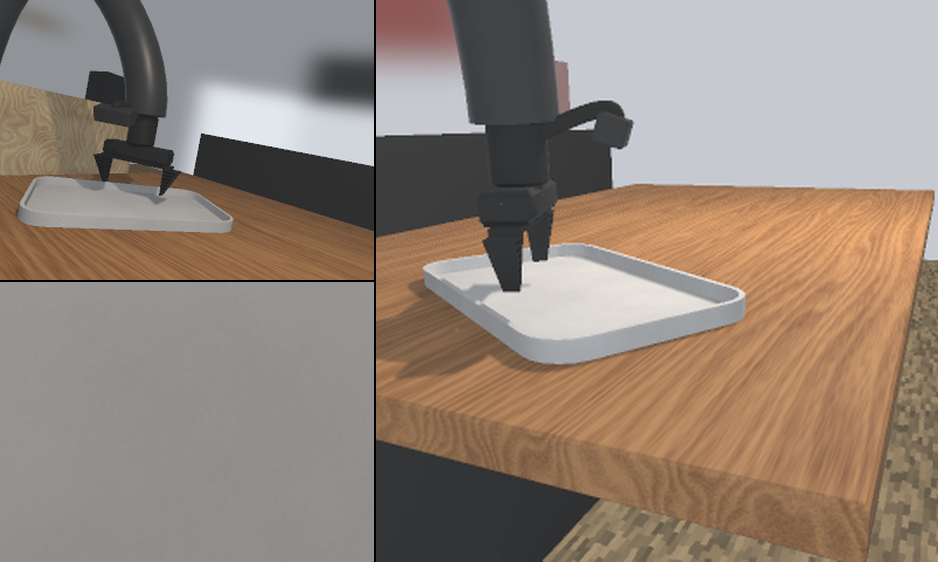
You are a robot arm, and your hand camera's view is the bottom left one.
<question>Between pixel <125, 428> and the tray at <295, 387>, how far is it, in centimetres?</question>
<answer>roughly 3.1 cm</answer>
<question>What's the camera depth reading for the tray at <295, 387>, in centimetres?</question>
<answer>roughly 13.4 cm</answer>
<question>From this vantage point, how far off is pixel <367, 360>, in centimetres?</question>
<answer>roughly 13.0 cm</answer>
